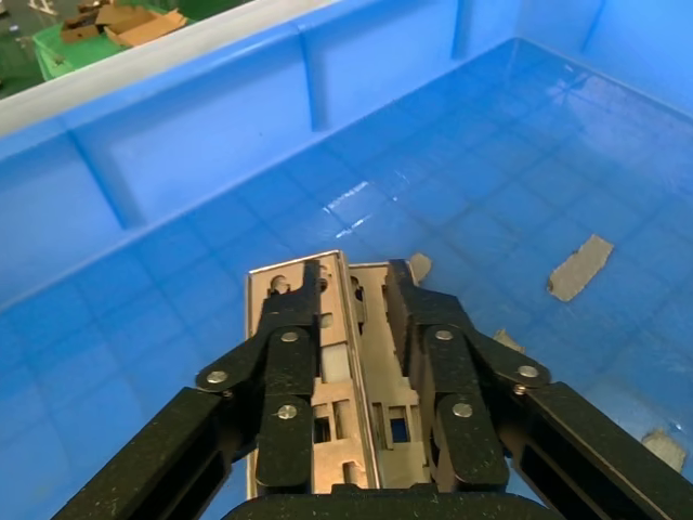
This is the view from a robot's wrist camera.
How big is the depth gap between the spot at <572, 78> and the spot at <250, 404>? [meters] Answer in a sentence.
Compared with the spot at <250, 404>, the spot at <572, 78> is farther from the lens by 0.227 m.
Give me the range from the camera to the blue tray at <190, 142>. [meters] Answer in a sentence.
Measured from the camera, the blue tray at <190, 142> is 0.233 m away.
distance from the spot at <250, 404> to the spot at <65, 380>? [meters] Answer in a sentence.
The distance from the spot at <250, 404> to the spot at <65, 380> is 0.132 m.
The spot at <317, 138> vs the spot at <639, 433>: how much deeper into the scene is the first? [meters] Answer in a sentence.
From the viewpoint, the spot at <317, 138> is farther than the spot at <639, 433> by approximately 0.105 m.
does the spot at <65, 380> sit closer to the lens than the spot at <691, 53> does
Yes or no?
yes
Report the point-to-point distance between the blue tray at <190, 142> and the spot at <317, 138>. [meters] Answer in a sentence.
Taking depth into account, the blue tray at <190, 142> and the spot at <317, 138> are 0.085 m apart.
